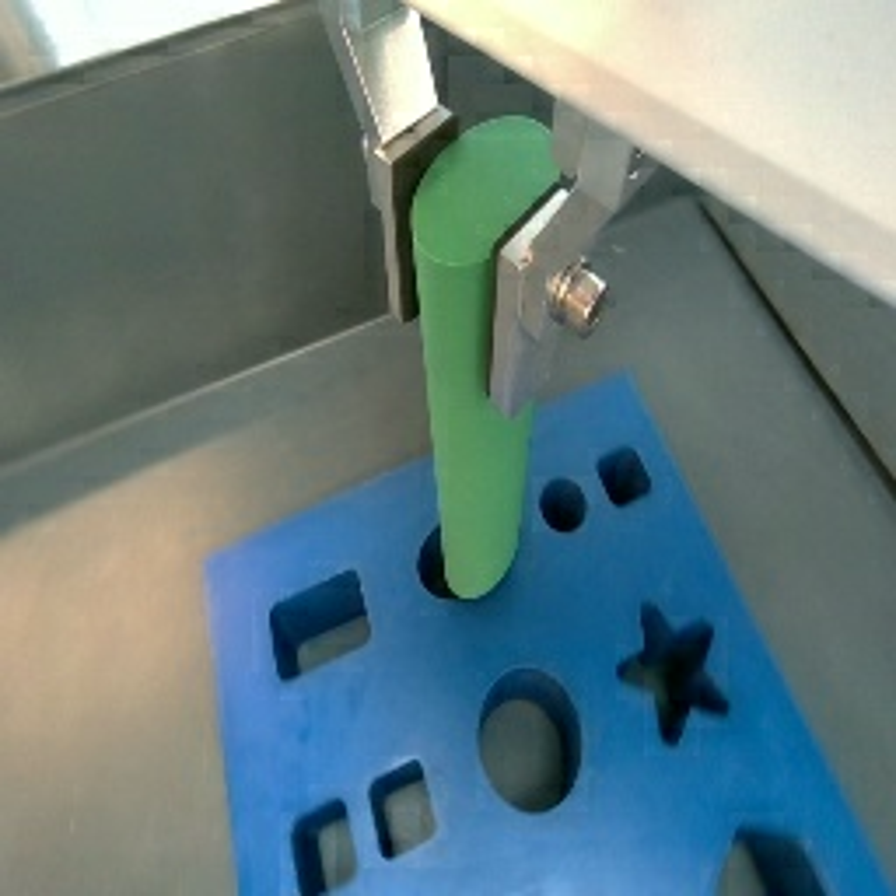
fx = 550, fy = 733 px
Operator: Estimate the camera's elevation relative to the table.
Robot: The camera is at 28.9 cm.
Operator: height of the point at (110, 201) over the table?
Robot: Its height is 10.2 cm.
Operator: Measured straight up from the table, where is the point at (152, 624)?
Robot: It's 0.0 cm up.
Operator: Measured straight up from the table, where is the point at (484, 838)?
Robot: Its height is 4.9 cm.
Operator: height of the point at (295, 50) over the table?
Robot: It's 13.3 cm up.
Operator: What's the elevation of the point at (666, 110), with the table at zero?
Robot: Its height is 24.5 cm.
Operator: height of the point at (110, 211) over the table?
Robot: Its height is 9.8 cm.
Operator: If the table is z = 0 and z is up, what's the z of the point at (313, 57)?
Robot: It's 12.9 cm up.
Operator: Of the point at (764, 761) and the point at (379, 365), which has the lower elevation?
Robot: It's the point at (379, 365).
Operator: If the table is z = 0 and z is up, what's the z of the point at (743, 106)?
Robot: Its height is 24.8 cm.
